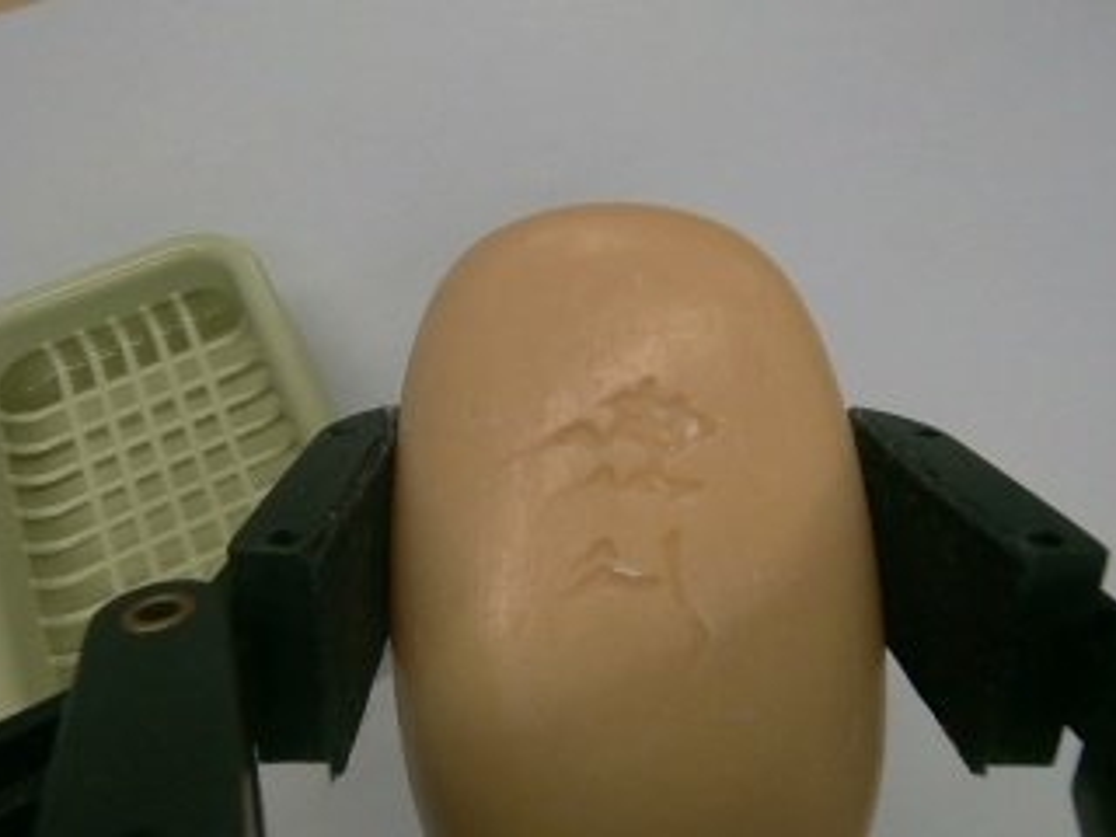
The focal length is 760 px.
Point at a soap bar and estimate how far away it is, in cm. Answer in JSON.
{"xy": [639, 629], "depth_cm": 7.2}
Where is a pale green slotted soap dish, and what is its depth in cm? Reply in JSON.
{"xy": [130, 409], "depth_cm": 19.8}
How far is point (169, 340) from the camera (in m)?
0.208
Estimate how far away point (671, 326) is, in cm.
8.4
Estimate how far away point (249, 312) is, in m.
0.196
